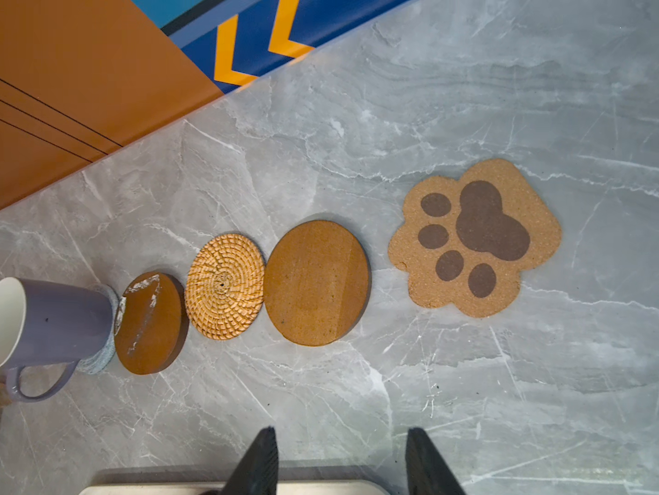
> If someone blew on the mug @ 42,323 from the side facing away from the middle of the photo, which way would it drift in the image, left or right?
right
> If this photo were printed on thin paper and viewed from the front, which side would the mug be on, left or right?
left
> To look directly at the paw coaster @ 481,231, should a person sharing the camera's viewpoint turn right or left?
right
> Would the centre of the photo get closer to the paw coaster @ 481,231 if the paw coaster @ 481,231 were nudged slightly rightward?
no
